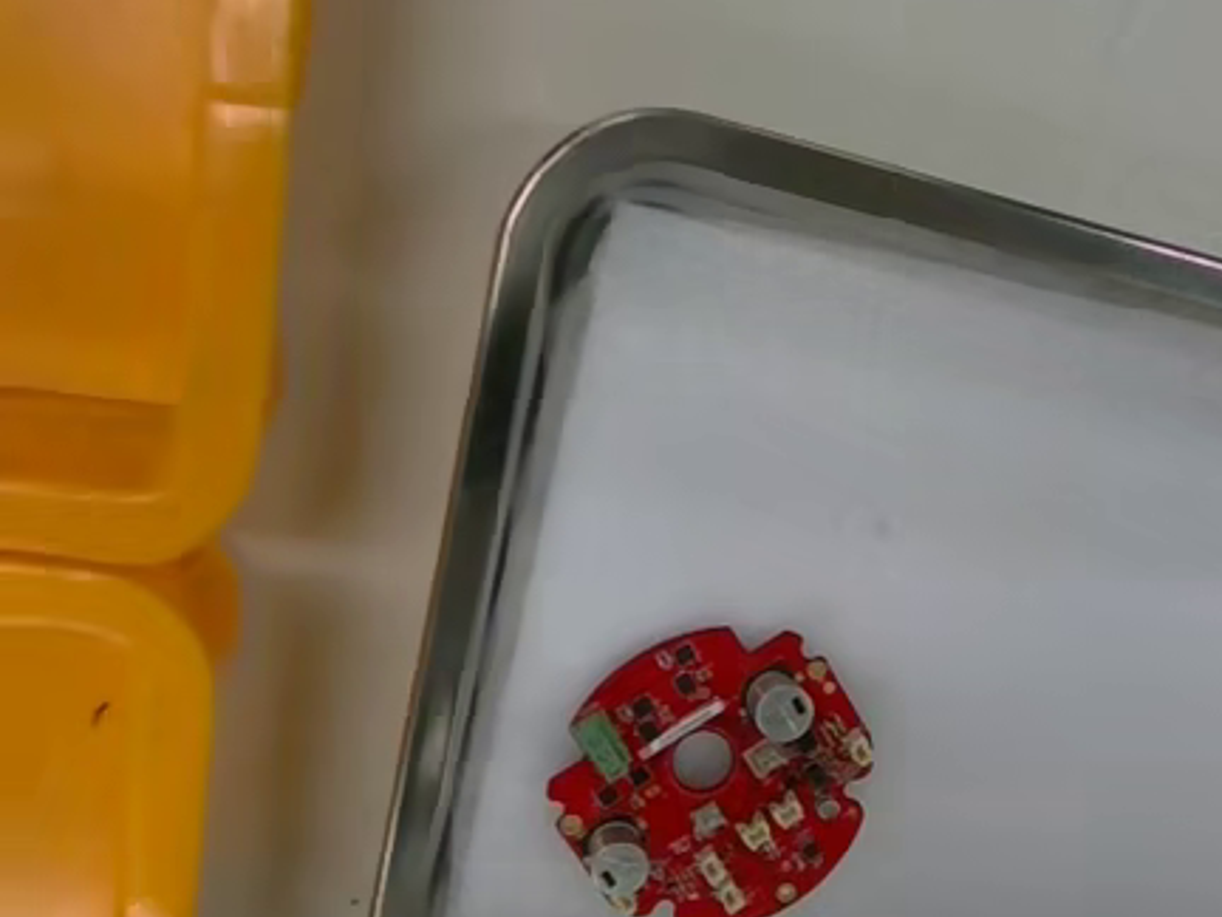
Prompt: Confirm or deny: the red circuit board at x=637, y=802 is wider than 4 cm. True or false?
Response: True.

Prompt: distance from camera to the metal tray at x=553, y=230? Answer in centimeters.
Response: 26.2 cm.

